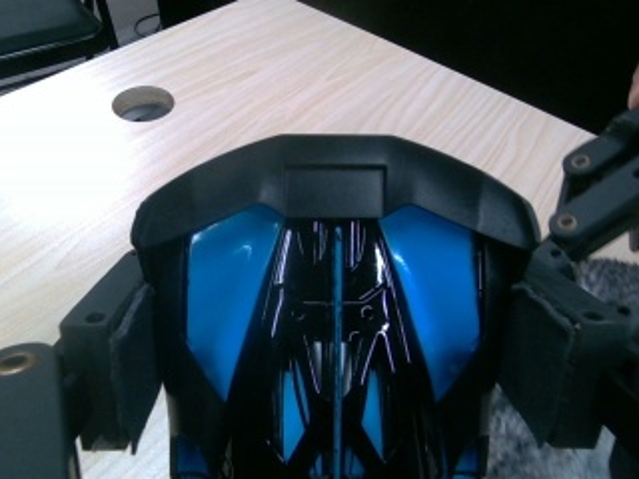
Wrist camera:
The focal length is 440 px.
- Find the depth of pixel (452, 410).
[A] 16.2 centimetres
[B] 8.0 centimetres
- [B] 8.0 centimetres
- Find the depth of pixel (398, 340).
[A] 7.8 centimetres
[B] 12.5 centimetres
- [A] 7.8 centimetres
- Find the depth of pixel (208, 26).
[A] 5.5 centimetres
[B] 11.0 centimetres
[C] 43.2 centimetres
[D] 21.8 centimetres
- [C] 43.2 centimetres
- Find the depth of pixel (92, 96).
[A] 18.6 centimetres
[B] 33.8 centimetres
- [B] 33.8 centimetres
